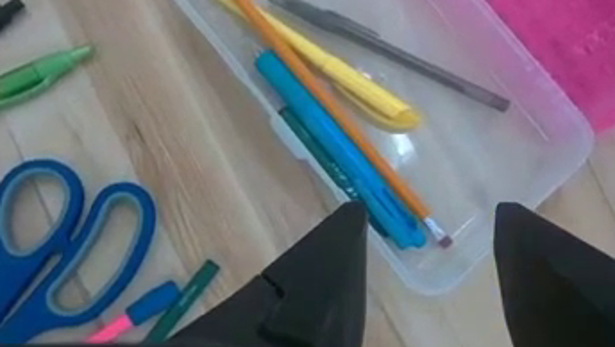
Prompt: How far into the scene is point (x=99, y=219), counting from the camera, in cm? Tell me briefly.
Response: Relative to the camera, point (x=99, y=219) sits at a depth of 29.9 centimeters.

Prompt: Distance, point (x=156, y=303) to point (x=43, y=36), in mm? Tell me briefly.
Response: Point (x=43, y=36) lies at a distance from point (x=156, y=303) of about 151 millimeters.

